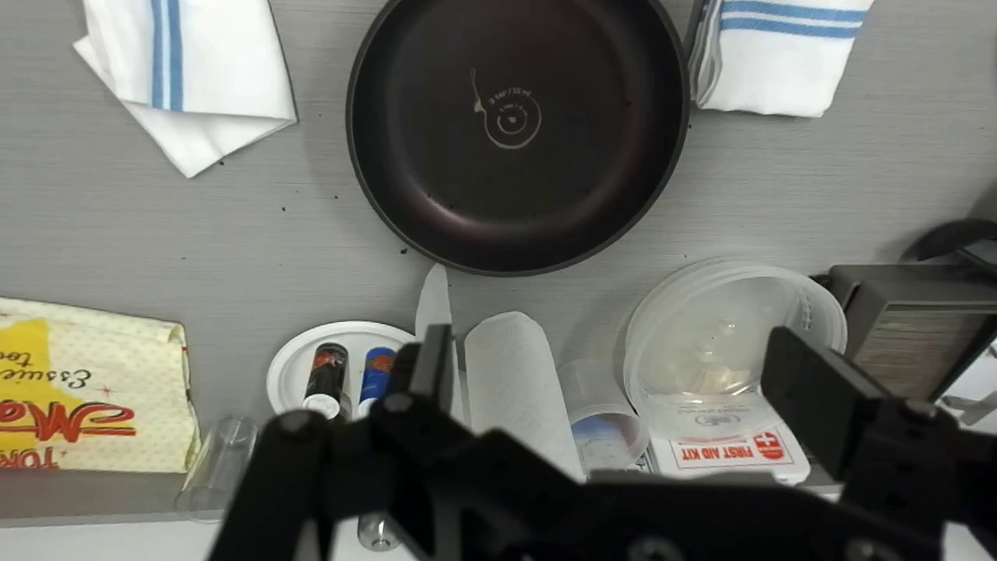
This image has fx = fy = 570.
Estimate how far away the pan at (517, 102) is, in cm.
50.9
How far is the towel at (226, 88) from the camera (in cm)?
49.7
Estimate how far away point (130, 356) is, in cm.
67.9
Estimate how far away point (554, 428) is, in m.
0.55
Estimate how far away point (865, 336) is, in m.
0.65
